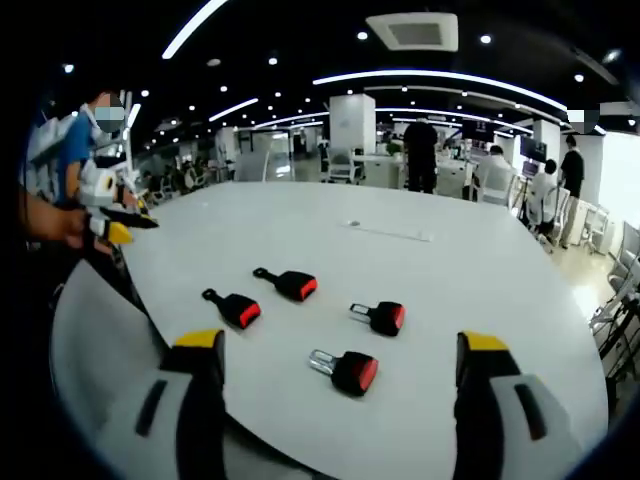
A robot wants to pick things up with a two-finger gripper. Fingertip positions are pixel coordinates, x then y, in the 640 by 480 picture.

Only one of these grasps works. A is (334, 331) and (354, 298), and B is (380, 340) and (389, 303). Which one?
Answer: B

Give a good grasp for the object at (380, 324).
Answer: [[359, 320], [410, 315]]

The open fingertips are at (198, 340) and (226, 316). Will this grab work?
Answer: No

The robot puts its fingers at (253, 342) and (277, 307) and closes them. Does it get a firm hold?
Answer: No

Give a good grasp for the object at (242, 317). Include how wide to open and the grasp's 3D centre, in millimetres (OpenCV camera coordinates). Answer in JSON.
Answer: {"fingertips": [[216, 325], [250, 297]], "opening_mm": 89, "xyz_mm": [-169, 119, 330]}

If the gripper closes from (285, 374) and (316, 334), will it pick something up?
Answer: No

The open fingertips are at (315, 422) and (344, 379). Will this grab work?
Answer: No

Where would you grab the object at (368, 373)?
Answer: [[318, 368], [384, 386]]

